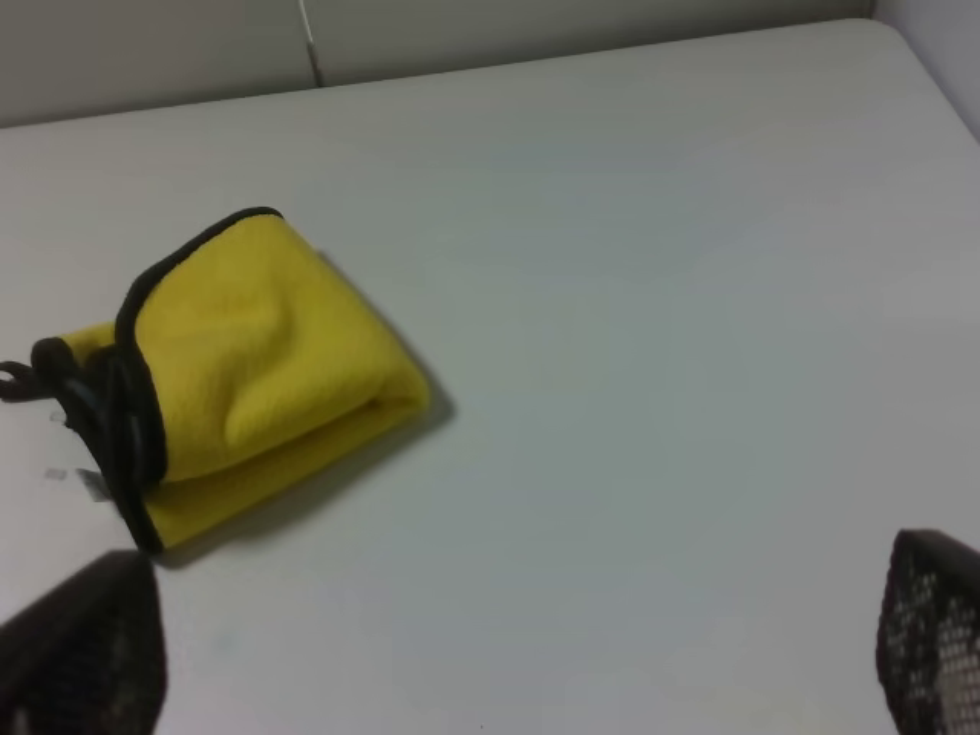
Relative to the gripper, how far over to the left or right is the towel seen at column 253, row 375? Estimate: 107 millimeters to the left.
What's the depth to the towel? It's roughly 412 millimeters from the lens.
